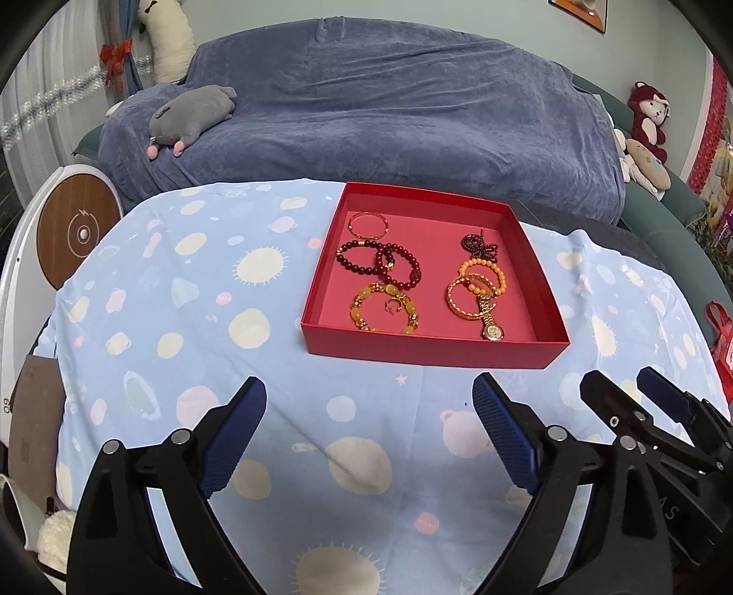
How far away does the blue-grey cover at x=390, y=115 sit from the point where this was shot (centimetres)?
93.4
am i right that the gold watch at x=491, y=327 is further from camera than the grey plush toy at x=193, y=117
no
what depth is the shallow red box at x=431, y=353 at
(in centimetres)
22.7
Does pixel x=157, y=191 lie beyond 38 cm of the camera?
yes
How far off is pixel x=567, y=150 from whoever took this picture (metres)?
0.883
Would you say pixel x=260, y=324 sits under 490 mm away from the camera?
yes
